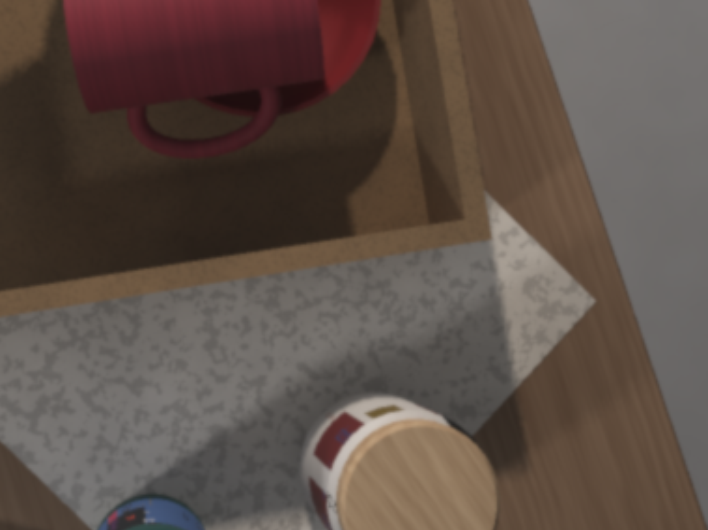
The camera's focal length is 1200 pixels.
Query: Guess how far the surface at x=84, y=135 is from the lens.
Result: 635 mm.
Query: How far is the jar near x=400, y=489 to the mug near x=195, y=30?
Result: 227 mm.
Query: Which has the larger distance to the camera, the surface at x=385, y=499 or the surface at x=621, y=262?
Result: The surface at x=621, y=262.
Query: I want to know how far the surface at x=84, y=135 is from the surface at x=697, y=28.
Result: 1116 mm.
Query: How do the surface at x=243, y=161 and the surface at x=402, y=432 compare, which is closer to the camera?
Result: The surface at x=402, y=432.
